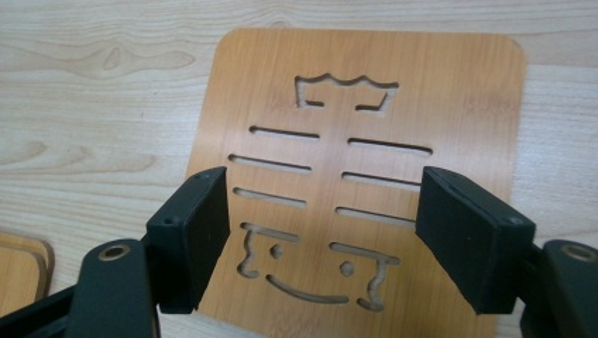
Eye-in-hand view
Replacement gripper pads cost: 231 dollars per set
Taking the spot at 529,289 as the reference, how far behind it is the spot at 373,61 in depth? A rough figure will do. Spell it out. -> Seventy-seven millimetres
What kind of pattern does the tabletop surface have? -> The tabletop has a pale wood-grain pattern.
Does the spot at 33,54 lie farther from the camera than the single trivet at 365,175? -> Yes
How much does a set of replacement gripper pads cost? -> A set of replacement gripper pads costs 231 dollars.
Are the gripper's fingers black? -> Yes, the gripper's fingers are black.
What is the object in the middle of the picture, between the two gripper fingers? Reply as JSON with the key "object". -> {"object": "wooden board with cut-out slots"}
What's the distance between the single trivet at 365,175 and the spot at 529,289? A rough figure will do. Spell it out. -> Seventy-six millimetres
